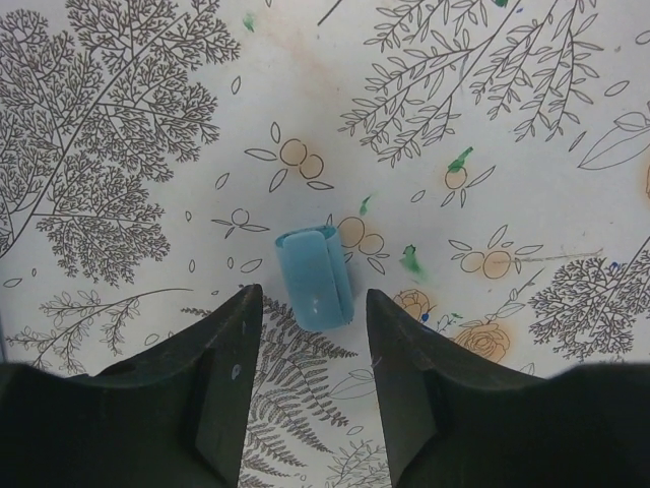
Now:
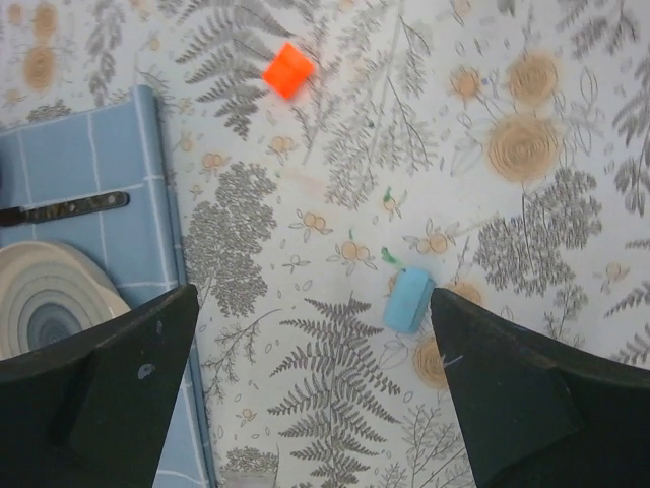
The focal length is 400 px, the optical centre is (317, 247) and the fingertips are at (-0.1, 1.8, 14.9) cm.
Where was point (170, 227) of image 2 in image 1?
out of view
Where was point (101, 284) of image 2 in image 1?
out of view
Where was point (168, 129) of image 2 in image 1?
out of view
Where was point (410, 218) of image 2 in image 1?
[477, 213]
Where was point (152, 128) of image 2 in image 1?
out of view
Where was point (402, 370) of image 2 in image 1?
[361, 403]
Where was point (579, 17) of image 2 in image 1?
out of view
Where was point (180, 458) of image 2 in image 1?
out of view
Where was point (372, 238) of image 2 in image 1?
[398, 224]
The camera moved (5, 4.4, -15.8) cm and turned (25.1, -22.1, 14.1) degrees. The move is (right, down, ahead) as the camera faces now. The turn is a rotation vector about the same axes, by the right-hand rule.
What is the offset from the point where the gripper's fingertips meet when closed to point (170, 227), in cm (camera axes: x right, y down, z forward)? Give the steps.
Match in image 1: out of view, so can't triangulate
Estimated depth: about 31.1 cm
Right of the camera = (x - centre x) * depth / focal length = (170 - 317) * 31.1 / 400 = -11.4 cm
Down from the camera = (y - centre y) * depth / focal length = (227 - 247) * 31.1 / 400 = -1.6 cm
Offset = (right, down, depth) - fingertips = (-11.4, -1.6, 31.1) - (-0.1, 1.8, 14.9) = (-11.3, -3.4, 16.2) cm
Is that point where the fingertips would close? no
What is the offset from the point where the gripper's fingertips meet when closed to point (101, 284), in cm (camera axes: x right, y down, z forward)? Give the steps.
Match in image 1: out of view, so can't triangulate
Estimated depth: about 31.9 cm
Right of the camera: about -17.4 cm
Down from the camera: about 2.9 cm
Offset = (right, down, depth) - fingertips = (-17.4, 2.9, 31.9) - (-0.1, 1.8, 14.9) = (-17.3, 1.1, 17.0) cm
Is that point where the fingertips would close? no
